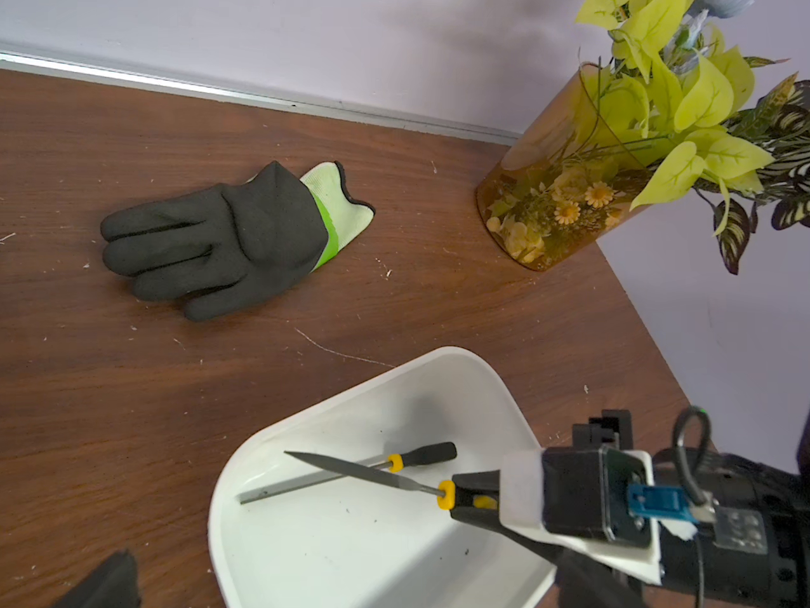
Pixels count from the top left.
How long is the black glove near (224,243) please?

around 16.7 cm

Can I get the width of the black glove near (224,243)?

around 9.7 cm

